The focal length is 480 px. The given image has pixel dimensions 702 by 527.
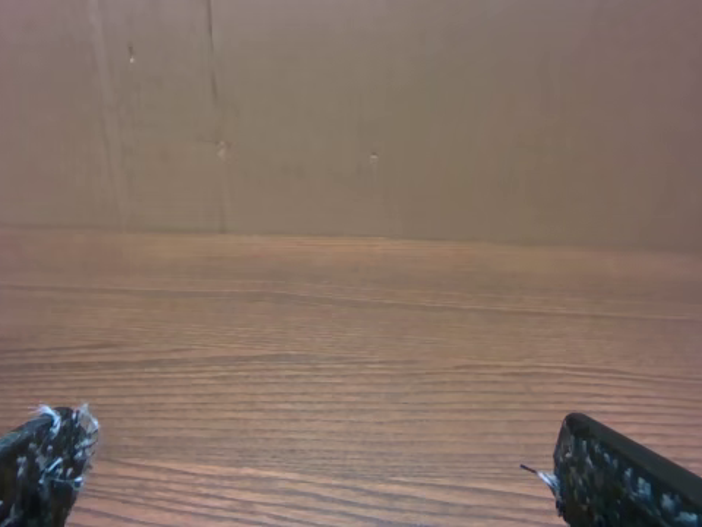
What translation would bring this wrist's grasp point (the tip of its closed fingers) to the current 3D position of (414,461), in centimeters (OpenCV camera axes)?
(4.6, 9.4, 21.4)

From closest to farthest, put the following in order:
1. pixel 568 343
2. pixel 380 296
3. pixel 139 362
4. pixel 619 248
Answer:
pixel 139 362
pixel 568 343
pixel 380 296
pixel 619 248

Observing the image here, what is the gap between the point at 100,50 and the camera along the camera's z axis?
0.541 metres

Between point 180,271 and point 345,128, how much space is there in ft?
0.846

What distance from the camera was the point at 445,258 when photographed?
579 millimetres

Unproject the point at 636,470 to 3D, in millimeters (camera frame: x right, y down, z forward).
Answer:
(43, 31, 73)

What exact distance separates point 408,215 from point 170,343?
33.8cm

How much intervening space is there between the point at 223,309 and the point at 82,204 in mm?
314

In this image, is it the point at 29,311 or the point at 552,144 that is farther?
the point at 552,144

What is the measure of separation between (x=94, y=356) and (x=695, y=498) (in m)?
0.423

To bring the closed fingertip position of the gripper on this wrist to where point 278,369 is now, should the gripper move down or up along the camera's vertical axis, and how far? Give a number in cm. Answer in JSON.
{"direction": "down", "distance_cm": 5.2}

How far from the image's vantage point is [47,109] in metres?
0.571

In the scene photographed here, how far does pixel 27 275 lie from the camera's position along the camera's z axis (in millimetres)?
513

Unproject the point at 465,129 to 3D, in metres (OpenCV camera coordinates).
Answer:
(0.135, -0.159, 0.568)

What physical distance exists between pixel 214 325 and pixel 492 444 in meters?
0.259

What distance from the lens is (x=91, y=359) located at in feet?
1.277

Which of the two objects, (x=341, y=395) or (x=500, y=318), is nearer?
(x=341, y=395)

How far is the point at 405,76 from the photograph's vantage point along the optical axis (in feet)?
1.790

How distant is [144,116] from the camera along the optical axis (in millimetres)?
573

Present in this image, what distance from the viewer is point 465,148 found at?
57.8 cm

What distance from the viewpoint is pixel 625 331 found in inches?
17.81

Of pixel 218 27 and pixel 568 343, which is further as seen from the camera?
pixel 218 27

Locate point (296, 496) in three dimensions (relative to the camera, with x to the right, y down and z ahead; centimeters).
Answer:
(-3.3, 14.0, 28.2)

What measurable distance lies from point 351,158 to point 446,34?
173 millimetres

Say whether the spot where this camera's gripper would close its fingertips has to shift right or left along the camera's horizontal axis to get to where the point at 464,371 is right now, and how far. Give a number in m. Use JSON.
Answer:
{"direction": "right", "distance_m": 0.097}

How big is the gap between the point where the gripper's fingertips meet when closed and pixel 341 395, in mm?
274

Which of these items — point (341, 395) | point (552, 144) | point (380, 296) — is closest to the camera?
point (341, 395)
